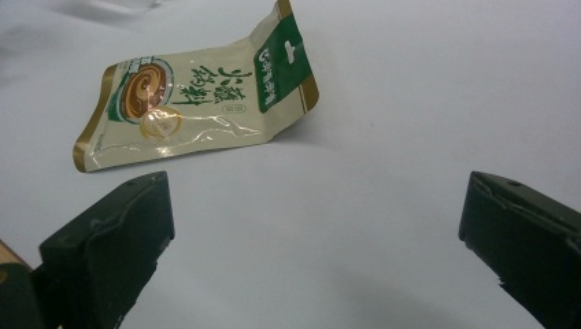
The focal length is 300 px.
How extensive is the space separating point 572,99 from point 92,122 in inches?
13.10

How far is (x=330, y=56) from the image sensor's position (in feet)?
0.818

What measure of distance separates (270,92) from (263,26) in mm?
74

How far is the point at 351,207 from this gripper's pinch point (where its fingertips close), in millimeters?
60

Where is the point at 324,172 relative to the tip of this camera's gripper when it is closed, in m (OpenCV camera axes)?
(0.012, -0.002, 0.068)

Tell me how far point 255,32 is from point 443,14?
0.171m

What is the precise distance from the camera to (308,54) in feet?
0.841

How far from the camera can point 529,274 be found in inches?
2.61

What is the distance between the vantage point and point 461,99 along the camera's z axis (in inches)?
7.98

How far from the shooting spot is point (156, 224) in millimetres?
79

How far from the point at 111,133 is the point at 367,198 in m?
0.180

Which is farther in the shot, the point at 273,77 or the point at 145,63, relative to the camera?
the point at 145,63

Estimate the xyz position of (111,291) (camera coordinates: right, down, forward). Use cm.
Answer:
(-3.7, 2.6, 6.1)

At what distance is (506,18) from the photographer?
0.253 m

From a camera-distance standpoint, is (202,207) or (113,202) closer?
(113,202)

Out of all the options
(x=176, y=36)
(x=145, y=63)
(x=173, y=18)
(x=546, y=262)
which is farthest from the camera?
(x=173, y=18)

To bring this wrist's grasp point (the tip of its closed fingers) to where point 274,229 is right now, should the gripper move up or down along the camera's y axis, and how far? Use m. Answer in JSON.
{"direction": "down", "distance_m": 0.029}

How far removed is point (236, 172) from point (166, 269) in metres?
0.067

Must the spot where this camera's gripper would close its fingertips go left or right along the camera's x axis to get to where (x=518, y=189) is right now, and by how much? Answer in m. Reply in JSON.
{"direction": "right", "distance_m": 0.050}

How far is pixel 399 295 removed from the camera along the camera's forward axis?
0.442 ft

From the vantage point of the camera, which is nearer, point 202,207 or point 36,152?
point 202,207

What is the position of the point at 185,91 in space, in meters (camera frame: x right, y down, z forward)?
(-0.080, -0.056, 0.228)

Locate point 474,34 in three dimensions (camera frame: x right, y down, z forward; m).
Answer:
(0.153, -0.107, 0.244)

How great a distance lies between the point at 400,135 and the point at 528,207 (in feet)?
0.415

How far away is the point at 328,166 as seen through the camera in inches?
7.17

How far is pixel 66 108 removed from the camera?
256 mm

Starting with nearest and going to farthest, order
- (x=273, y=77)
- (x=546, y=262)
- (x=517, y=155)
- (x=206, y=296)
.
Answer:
(x=546, y=262) < (x=206, y=296) < (x=517, y=155) < (x=273, y=77)
